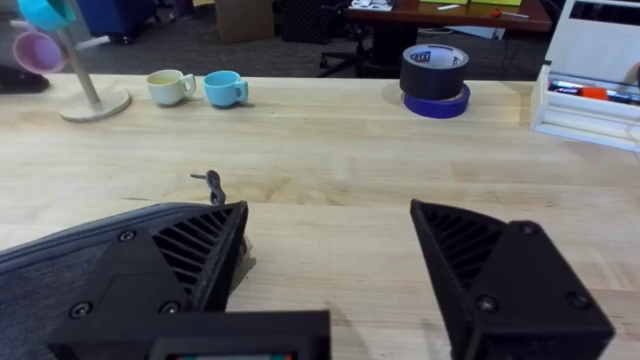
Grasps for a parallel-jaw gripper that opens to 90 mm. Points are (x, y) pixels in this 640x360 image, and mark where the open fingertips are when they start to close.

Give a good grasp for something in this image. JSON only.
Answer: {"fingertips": [[201, 208], [238, 198]]}

